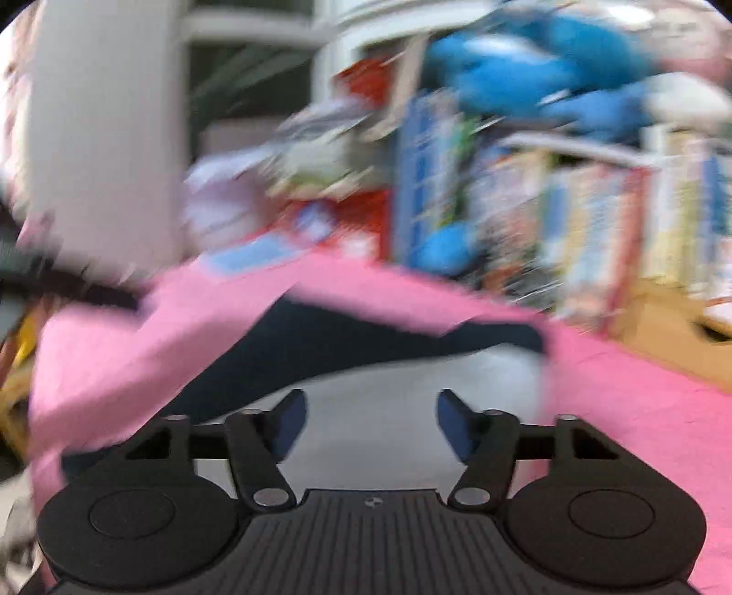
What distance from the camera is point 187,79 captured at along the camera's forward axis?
0.49m

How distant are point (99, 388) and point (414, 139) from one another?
0.48 metres

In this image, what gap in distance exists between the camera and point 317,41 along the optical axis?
645 millimetres

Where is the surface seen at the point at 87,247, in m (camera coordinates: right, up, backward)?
(-0.521, 0.126, -0.456)

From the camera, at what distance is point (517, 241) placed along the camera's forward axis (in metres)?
0.42

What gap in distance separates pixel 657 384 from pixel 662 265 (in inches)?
6.96

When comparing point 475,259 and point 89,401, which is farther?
point 475,259

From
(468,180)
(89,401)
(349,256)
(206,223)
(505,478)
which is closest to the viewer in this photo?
(505,478)

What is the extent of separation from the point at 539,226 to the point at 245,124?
0.62m

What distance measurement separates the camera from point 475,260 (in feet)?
1.47

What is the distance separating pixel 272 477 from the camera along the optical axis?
62 mm

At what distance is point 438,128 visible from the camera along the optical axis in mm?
412

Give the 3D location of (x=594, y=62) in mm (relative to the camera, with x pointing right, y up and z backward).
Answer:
(275, 315, -268)

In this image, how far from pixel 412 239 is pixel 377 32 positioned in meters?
0.56

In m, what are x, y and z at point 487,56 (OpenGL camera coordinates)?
(0.148, 0.338, -0.333)

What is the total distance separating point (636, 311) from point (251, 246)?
0.59m

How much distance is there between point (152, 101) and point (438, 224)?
1.885 ft

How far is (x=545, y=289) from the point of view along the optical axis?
41.2 centimetres

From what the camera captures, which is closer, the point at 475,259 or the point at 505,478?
the point at 505,478

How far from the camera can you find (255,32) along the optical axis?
542 millimetres

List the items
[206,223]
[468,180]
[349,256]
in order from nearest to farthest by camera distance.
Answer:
[468,180], [349,256], [206,223]

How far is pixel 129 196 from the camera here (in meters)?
0.49

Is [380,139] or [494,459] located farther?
[380,139]
